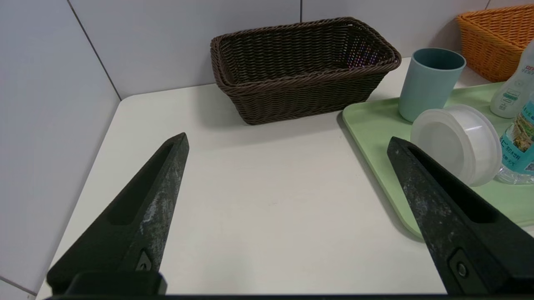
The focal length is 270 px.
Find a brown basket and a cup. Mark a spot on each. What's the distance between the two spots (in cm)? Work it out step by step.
Brown basket: pixel (334, 73), depth ≈ 39.7 cm
Cup: pixel (438, 57), depth ≈ 41.6 cm
Difference in the image plane ≈ 17.1 cm
Depth difference = 41.6 - 39.7 = 1.9 cm
Straight-line distance = √(difference in the image plane² + depth difference²) = √(17.1² + 1.9²) = 17.2 cm
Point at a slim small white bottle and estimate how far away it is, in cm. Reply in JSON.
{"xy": [510, 97], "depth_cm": 41.9}
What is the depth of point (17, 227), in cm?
28.8
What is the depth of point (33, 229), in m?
0.308
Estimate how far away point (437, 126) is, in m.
0.331
